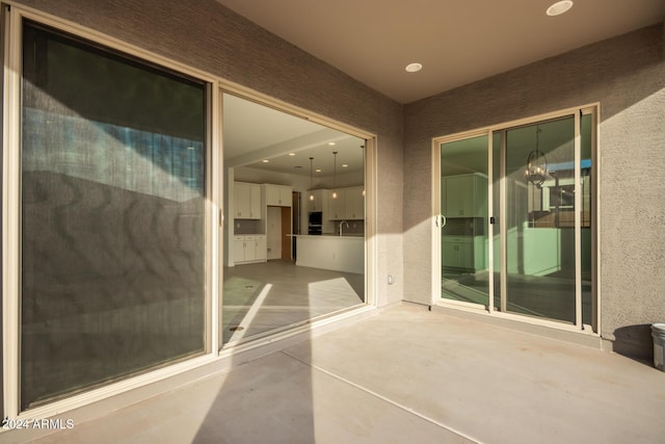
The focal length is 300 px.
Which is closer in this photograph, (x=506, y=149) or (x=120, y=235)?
(x=120, y=235)

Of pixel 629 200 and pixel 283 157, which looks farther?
pixel 283 157

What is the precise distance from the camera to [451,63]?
3164mm

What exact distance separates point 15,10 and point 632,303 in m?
4.65

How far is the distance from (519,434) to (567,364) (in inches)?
47.8

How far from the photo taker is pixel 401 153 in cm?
423

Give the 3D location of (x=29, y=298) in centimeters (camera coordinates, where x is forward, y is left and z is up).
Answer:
(158, 158, -40)

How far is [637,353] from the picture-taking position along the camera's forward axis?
99.8 inches

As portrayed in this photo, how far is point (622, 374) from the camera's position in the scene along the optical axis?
2.24 metres

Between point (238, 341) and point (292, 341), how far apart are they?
1.61ft

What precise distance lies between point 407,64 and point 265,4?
1.58m

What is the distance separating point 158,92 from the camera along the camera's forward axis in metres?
2.04

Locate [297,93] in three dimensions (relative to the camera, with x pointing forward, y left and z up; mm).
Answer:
(2887, 333, 1231)

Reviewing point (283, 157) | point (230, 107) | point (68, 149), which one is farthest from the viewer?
point (283, 157)

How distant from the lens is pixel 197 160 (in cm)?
223

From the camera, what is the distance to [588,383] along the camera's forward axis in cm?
211

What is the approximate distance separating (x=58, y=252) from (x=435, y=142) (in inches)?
153

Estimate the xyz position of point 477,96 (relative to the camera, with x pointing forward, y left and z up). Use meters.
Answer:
(3.54, -1.70, 1.47)

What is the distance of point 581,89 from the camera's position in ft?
9.34

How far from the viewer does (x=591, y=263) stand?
283 centimetres

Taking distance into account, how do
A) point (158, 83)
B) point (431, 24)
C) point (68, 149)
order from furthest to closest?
1. point (431, 24)
2. point (158, 83)
3. point (68, 149)

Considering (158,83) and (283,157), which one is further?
(283,157)

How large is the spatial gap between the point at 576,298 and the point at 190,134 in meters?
3.73
